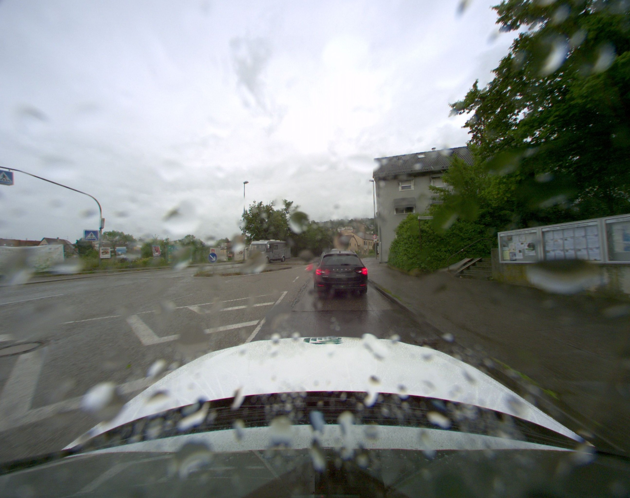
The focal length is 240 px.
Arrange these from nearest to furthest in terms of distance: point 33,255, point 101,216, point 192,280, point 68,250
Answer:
point 192,280, point 33,255, point 68,250, point 101,216

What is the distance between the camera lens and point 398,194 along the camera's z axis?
20364 mm

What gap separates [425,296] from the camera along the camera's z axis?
685 cm

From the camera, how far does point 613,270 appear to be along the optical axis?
17.9 ft

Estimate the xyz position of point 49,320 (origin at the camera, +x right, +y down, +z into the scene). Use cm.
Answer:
(-589, 158, 516)

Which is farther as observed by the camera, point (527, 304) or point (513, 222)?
point (513, 222)

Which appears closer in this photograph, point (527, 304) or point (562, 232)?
point (527, 304)

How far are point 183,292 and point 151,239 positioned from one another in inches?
772

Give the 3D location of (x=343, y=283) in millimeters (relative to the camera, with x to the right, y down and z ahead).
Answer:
(691, 1024, 6756)

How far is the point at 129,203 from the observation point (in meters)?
19.2

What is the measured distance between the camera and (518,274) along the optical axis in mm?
7683

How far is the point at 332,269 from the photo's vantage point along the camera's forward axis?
22.4ft

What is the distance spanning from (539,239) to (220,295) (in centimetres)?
993

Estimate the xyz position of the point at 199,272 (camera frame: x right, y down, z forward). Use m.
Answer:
(-6.95, 1.45, 13.66)

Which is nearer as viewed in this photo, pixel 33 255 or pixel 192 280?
pixel 192 280

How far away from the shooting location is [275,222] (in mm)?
33209

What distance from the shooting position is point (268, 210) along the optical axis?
3259 centimetres

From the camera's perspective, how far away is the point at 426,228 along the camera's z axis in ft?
38.7

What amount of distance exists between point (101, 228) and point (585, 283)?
87.6 feet

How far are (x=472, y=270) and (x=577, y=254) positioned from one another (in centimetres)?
397

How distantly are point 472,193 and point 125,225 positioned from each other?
25038mm

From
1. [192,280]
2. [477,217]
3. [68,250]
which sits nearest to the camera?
[192,280]

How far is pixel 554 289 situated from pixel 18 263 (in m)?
27.0
